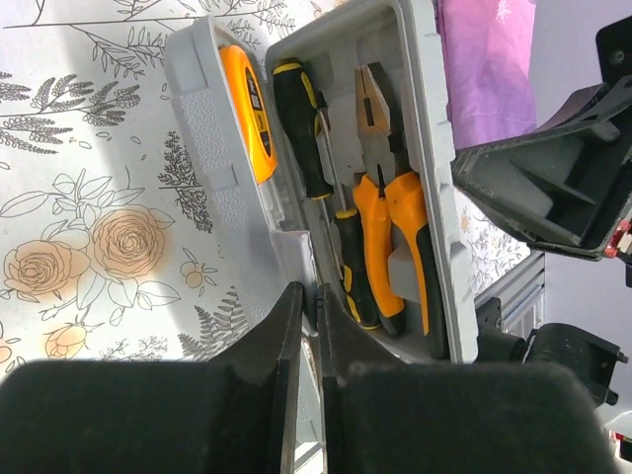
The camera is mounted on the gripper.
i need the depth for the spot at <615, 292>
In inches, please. 24.5 inches
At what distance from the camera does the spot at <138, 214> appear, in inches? 8.2 inches
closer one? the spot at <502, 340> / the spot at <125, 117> the spot at <125, 117>
